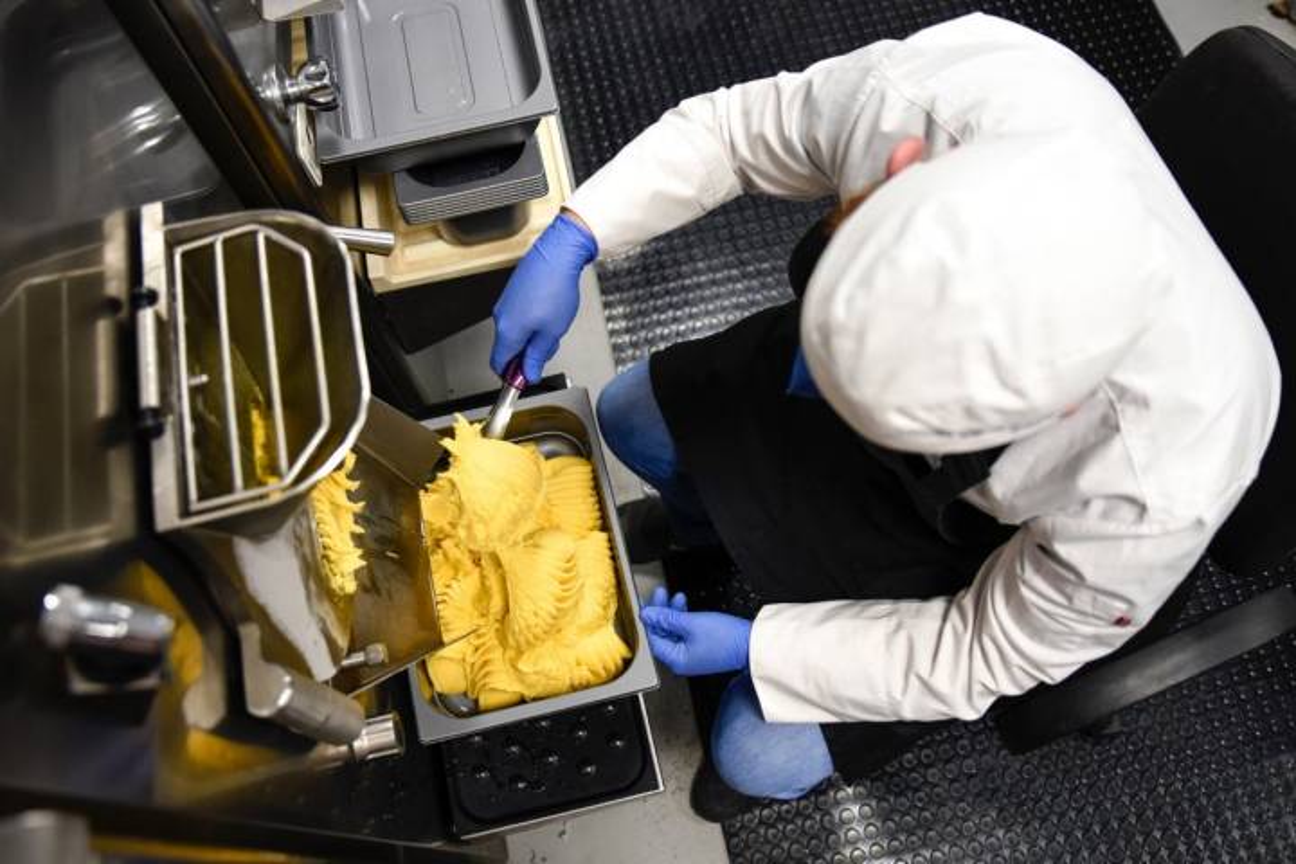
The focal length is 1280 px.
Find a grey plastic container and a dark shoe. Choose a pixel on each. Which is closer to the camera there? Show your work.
Grey plastic container: at (629, 625), depth: about 126.5 cm
Dark shoe: at (717, 796), depth: about 160.8 cm
Comparison: 126.5 < 160.8
Closer to the camera: grey plastic container
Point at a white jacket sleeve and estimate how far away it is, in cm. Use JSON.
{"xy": [971, 629], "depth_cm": 120.7}
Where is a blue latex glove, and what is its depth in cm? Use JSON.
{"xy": [542, 297], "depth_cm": 136.1}
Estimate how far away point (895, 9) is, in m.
2.102
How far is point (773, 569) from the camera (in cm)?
135.5
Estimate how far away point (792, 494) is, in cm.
135.4
